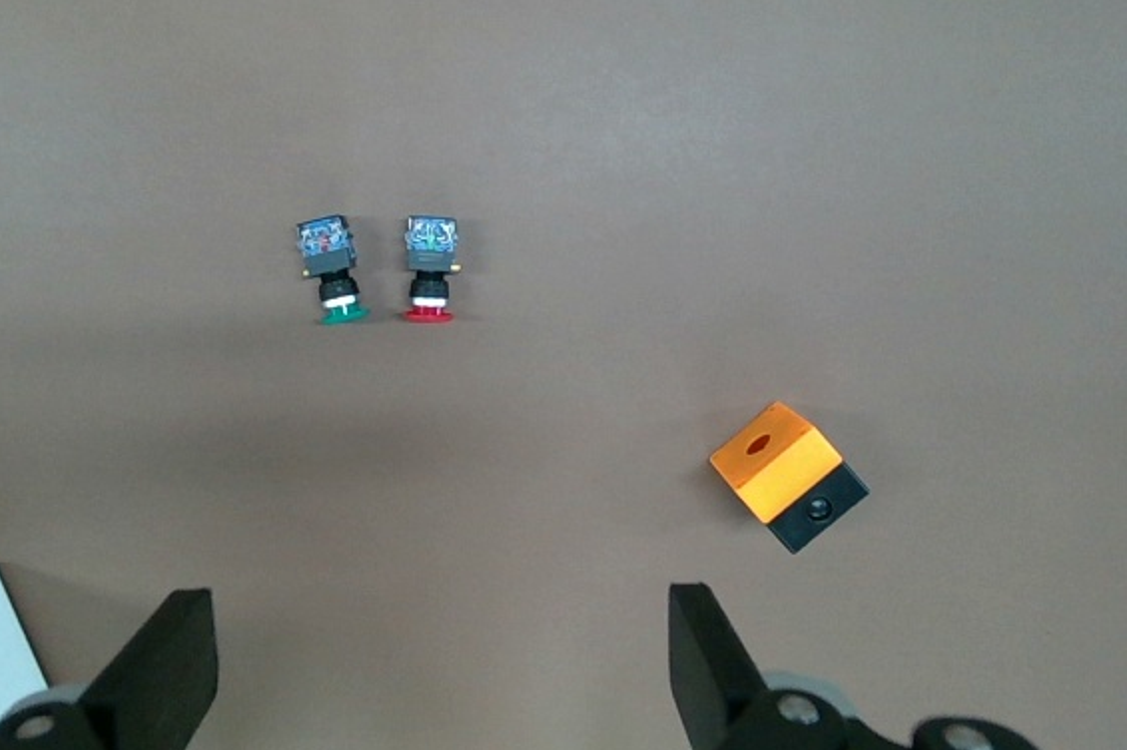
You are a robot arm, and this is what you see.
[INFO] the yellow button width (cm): 7
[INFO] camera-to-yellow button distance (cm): 54
